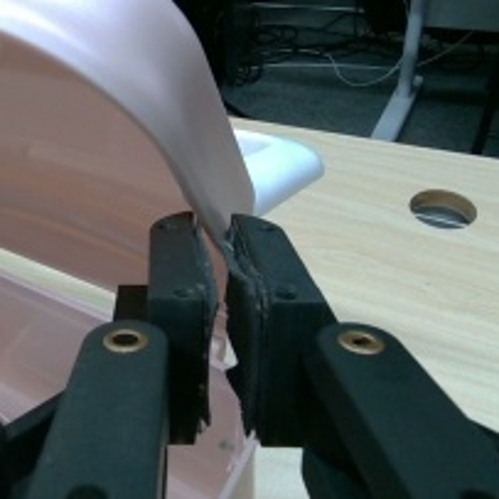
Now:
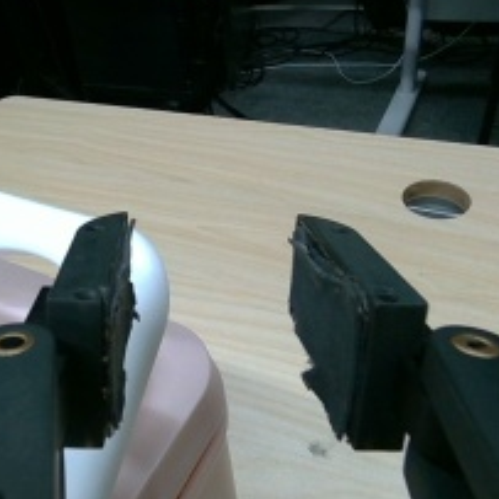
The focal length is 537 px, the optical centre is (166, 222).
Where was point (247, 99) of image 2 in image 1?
[244, 96]
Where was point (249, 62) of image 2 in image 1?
[247, 59]
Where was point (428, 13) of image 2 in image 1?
[428, 20]
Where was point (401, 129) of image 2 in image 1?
[396, 133]
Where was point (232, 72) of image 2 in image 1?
[230, 68]
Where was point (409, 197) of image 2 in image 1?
[415, 206]
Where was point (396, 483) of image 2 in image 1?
hidden
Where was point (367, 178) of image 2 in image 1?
[375, 184]
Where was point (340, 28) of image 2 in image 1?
[339, 29]
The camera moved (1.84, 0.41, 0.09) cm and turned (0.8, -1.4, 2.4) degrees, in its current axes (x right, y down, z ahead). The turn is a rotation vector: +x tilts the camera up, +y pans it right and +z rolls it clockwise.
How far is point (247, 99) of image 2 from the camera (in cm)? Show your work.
In image 1: (244, 96)
Lens distortion: small
With the camera's turn undone = (244, 96) rotated by (-0.8, 1.4, -2.4) degrees = (252, 100)
Parallax in x = 252 − 247 = 5 px, too small to triangulate
Depth ≈ 182.6 cm
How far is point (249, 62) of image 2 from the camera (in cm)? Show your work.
In image 1: (247, 59)
Lens distortion: small
With the camera's turn undone = (247, 59) rotated by (-0.8, 1.4, -2.4) degrees = (253, 63)
Parallax in x = 253 − 249 = 4 px, too small to triangulate
Depth ≈ 203.2 cm
